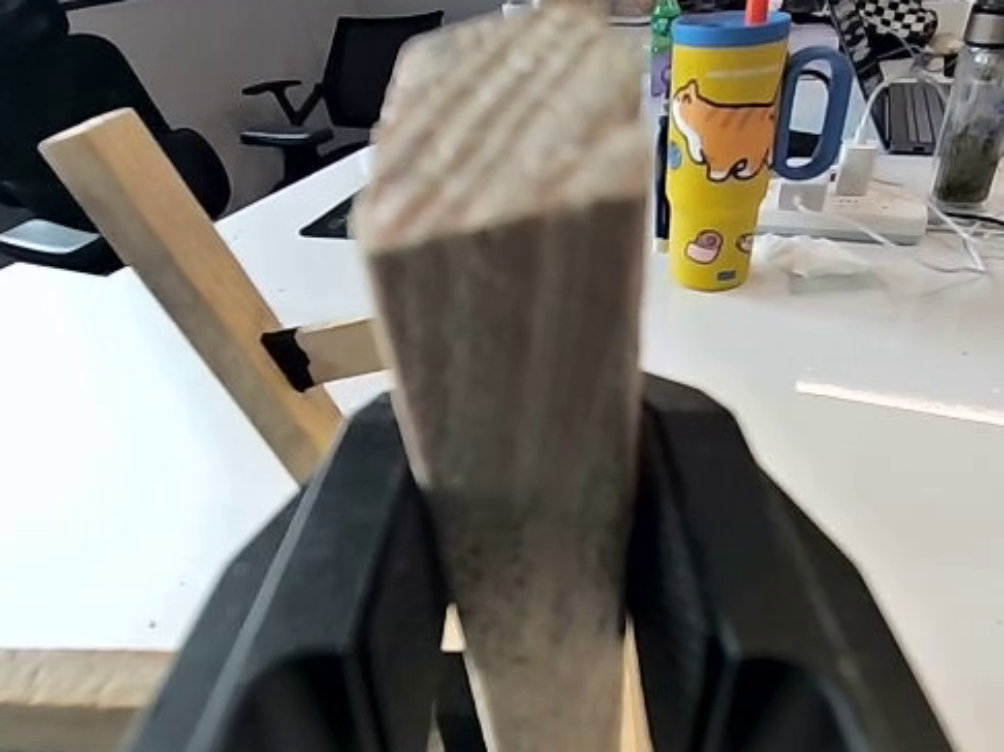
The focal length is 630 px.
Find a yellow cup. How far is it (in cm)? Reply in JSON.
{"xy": [730, 153], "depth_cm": 48.3}
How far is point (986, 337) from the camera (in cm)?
46.4
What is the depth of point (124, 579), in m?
0.348
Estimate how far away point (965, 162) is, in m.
0.622
